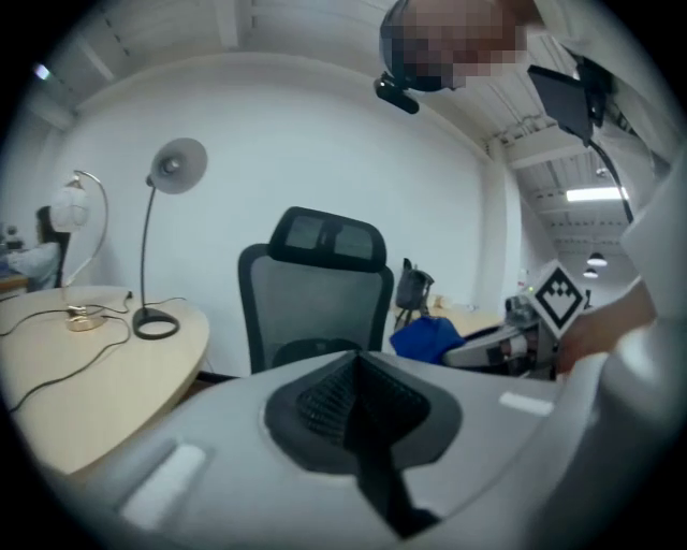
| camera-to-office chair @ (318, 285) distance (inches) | 17.5 |
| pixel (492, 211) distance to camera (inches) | 53.6 |
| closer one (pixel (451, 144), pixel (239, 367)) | pixel (239, 367) |
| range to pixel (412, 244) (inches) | 42.3 |
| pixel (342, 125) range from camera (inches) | 33.4 |
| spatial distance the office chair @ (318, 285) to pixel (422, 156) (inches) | 52.8 |
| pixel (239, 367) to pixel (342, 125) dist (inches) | 66.9 |
